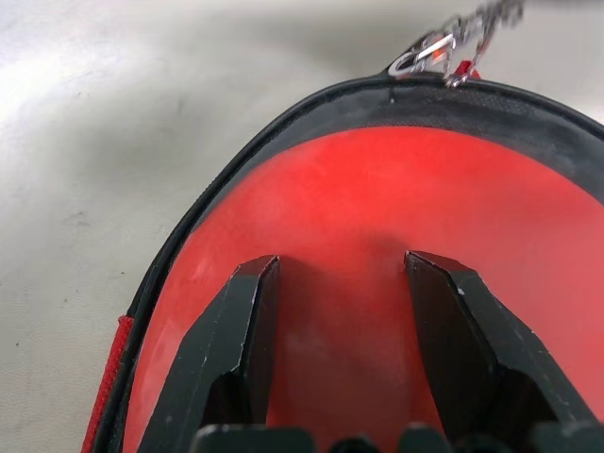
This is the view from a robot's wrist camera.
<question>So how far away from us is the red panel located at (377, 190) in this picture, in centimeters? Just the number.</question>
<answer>12.0</answer>
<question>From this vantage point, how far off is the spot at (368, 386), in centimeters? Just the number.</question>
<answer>9.2</answer>
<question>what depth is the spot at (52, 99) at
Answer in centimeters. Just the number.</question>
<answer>17.7</answer>
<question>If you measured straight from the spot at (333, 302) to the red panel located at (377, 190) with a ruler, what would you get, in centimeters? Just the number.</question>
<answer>4.0</answer>
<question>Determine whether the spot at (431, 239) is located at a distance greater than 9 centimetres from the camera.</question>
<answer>yes</answer>
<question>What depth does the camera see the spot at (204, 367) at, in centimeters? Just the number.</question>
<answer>6.2</answer>
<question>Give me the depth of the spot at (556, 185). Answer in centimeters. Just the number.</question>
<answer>12.2</answer>
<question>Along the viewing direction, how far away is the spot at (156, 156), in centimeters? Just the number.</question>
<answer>15.7</answer>
